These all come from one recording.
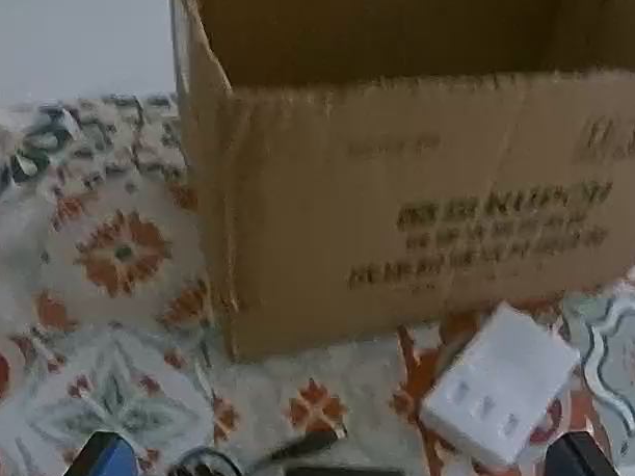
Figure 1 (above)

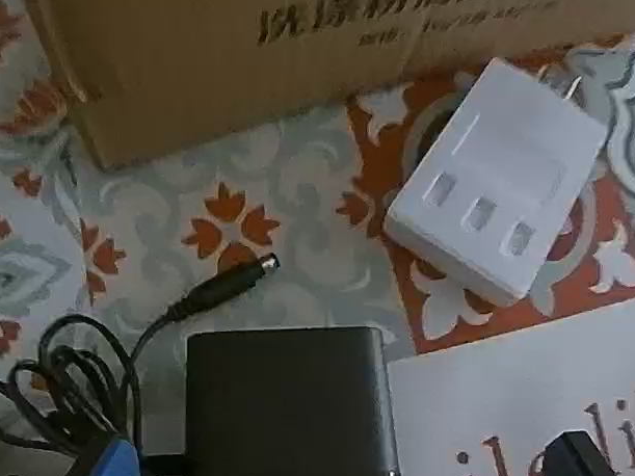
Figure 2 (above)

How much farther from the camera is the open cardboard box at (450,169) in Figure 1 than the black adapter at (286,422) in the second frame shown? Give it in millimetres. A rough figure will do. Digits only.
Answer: 71
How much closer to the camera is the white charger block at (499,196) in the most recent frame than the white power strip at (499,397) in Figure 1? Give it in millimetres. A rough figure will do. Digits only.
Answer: 88
